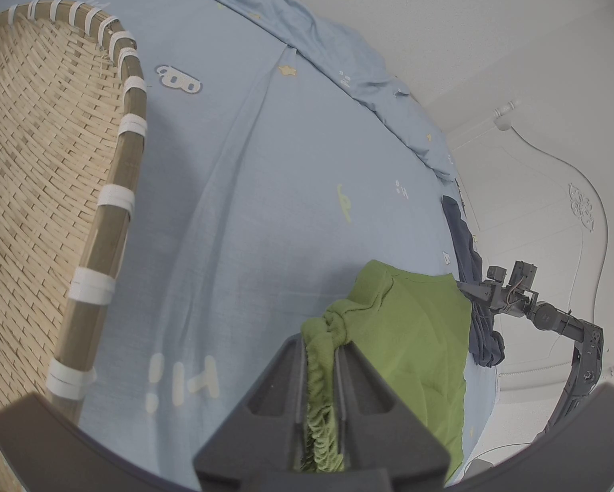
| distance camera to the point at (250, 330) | 0.135m |
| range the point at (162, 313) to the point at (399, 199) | 0.381m |
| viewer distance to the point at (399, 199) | 0.358m |
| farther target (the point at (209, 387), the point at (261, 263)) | the point at (261, 263) |
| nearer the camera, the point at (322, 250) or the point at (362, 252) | the point at (322, 250) |
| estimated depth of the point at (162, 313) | 0.104m |
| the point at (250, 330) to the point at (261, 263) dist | 0.049m |
